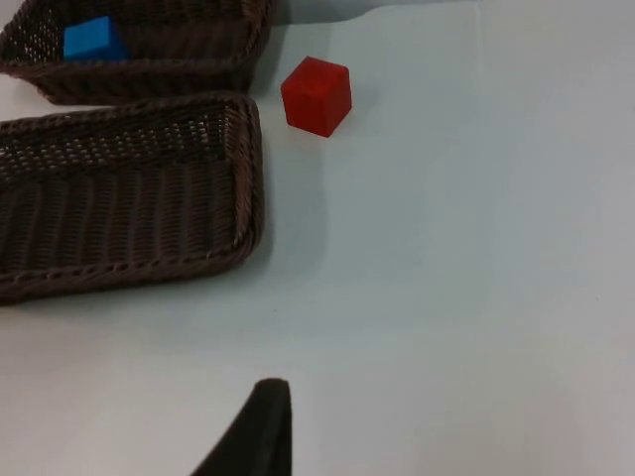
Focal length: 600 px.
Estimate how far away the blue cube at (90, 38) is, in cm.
60.0
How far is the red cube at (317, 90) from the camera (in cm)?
55.0
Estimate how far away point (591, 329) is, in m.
0.431
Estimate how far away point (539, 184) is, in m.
0.519
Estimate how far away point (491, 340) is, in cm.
43.5
